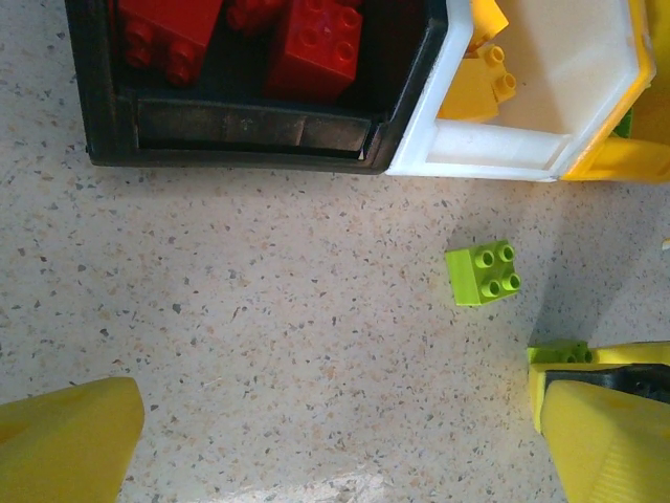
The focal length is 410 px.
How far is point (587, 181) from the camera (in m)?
0.30
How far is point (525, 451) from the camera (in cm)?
24.3
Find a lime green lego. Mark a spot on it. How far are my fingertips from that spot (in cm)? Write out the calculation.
Where the fingertips would meet: at (340, 400), depth ≈ 9.3 cm
Lime green lego: at (485, 278), depth ≈ 22.1 cm
Forward = object depth - fingertip depth = 22.1 - 9.3 = 12.8 cm
Right of the fingertips ≈ 8.0 cm
Down from the fingertips ≈ -1.9 cm
Straight-line distance = √(forward² + right² + down²) = √(12.8² + 8.0² + (-1.9)²) = 15.2 cm
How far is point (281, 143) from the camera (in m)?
0.16
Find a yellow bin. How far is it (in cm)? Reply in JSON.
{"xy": [641, 157], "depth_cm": 26.1}
